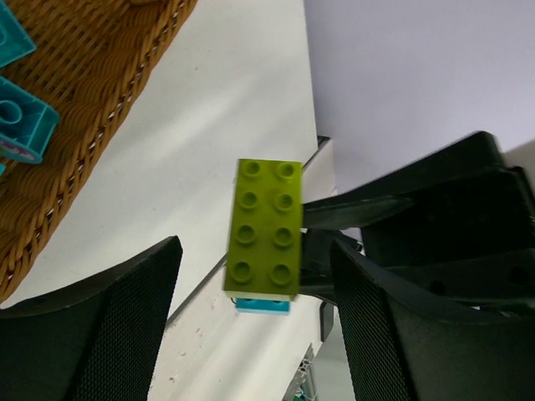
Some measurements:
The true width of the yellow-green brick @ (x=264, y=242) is 31 mm.
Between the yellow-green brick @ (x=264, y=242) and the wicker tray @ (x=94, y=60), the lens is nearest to the yellow-green brick.
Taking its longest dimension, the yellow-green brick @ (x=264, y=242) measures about 65 mm.
